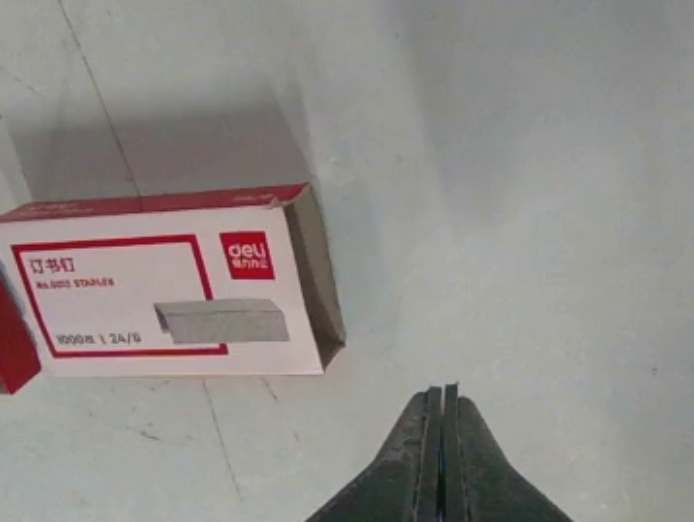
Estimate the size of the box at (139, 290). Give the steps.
True span ≈ 6.8 cm
Opposite edges: (19, 300), (333, 276)
Span in the image = √((333 − 19)² + (300 − 276)²) = 315 px
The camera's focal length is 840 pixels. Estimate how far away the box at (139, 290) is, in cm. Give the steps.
Depth = focal length × true span / span in the image = 840 × 6.8 / 315 = 18.1 cm
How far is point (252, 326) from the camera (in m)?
0.168
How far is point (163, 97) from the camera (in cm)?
16.6
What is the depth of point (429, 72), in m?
0.153
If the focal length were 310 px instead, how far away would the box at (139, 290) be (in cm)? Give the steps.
Depth = focal length × true span / span in the image = 310 × 6.8 / 315 = 6.7 cm
